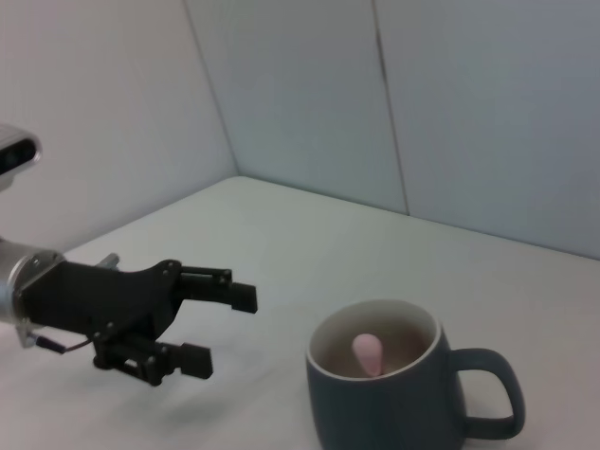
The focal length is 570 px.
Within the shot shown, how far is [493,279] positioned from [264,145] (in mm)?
448

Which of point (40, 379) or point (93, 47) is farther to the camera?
point (93, 47)

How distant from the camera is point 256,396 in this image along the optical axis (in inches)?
17.79

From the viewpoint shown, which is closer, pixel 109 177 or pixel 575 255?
pixel 575 255

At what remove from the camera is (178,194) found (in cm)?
92.8

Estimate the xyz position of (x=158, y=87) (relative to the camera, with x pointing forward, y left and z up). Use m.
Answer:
(0.875, 0.213, 0.208)

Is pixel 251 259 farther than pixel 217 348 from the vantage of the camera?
Yes

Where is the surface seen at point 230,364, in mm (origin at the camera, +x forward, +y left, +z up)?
(497, 60, -120)

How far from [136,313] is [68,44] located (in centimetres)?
55.3

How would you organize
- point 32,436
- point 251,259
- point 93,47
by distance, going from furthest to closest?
point 93,47 > point 251,259 > point 32,436

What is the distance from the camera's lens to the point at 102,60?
0.82 meters

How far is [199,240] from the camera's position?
758mm

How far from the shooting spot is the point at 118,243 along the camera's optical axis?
0.82 metres

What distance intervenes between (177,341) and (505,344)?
0.30m

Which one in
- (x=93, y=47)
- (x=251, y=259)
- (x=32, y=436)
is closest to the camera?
(x=32, y=436)

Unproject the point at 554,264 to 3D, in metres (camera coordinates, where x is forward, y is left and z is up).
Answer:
(0.516, -0.228, -0.036)

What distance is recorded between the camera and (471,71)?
0.51 meters

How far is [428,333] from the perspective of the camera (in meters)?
0.34

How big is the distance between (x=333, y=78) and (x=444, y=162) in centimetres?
17.2

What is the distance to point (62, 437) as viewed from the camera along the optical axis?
465 millimetres

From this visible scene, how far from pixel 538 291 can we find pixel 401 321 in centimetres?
19.2

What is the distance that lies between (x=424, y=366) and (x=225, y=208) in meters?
0.57

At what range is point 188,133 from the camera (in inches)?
36.15
